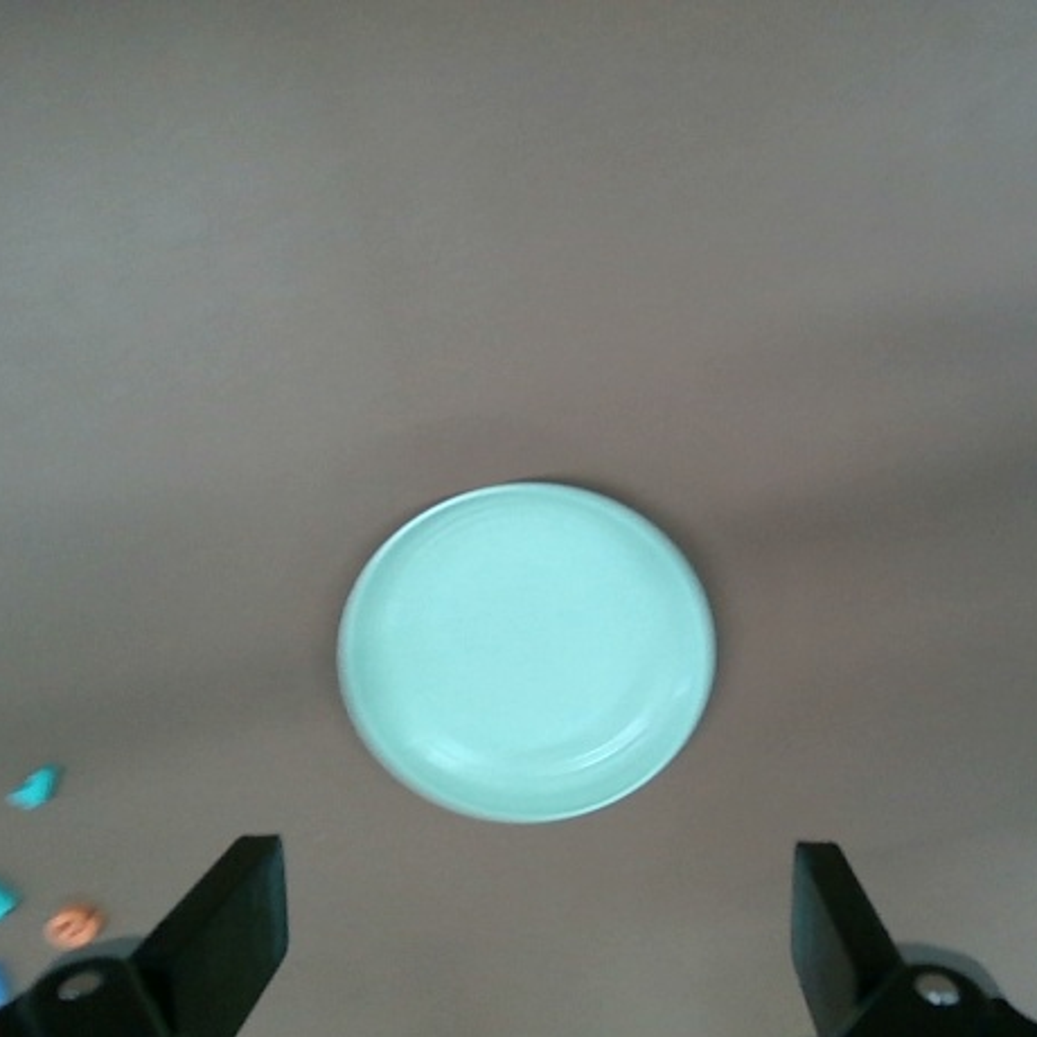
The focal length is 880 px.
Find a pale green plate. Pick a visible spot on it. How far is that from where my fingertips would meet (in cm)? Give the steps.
Where the fingertips would meet: at (547, 862), depth ≈ 16.4 cm
Pale green plate: at (526, 632), depth ≈ 48.6 cm
Forward = object depth − fingertip depth = 48.6 − 16.4 = 32.2 cm
Right of the fingertips ≈ -3.3 cm
Down from the fingertips ≈ -1.1 cm
Distance = √(forward² + right² + down²) = √(32.2² + (-3.3)² + (-1.1)²) = 32.4 cm
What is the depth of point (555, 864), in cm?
54.0
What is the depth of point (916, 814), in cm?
53.5
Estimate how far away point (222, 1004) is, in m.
0.125
